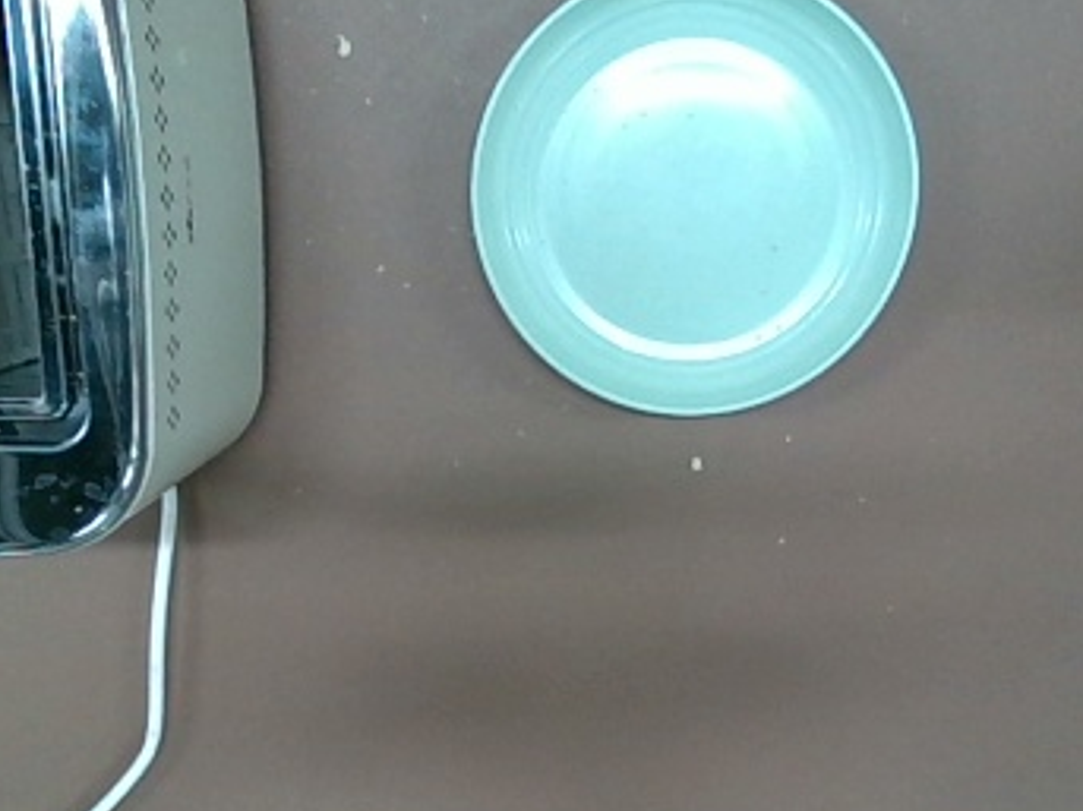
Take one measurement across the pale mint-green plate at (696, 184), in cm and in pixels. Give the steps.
Real size ~ 19.9 cm
Edge pixels: (472, 187), (917, 187)
Size in the image = 917 - 472 = 445 px
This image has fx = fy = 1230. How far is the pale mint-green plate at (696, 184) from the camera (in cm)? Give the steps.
Depth = focal length * real size / size in the image = 1230 * 19.9 / 445 = 55.0 cm
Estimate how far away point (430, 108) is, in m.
0.56
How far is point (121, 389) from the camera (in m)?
0.42
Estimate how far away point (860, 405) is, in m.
0.59
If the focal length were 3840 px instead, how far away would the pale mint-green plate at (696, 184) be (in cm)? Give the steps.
Depth = focal length * real size / size in the image = 3840 * 19.9 / 445 = 171.7 cm
